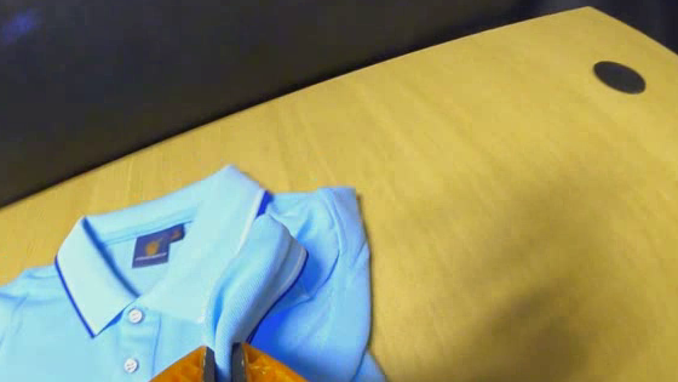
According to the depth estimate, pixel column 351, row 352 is 6.7 inches from the camera.
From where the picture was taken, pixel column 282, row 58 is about 12.3 inches away.
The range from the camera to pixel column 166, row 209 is 10.3 inches.
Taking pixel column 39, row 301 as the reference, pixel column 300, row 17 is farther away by 3.1 inches.
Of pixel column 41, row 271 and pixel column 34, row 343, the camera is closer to pixel column 34, row 343.
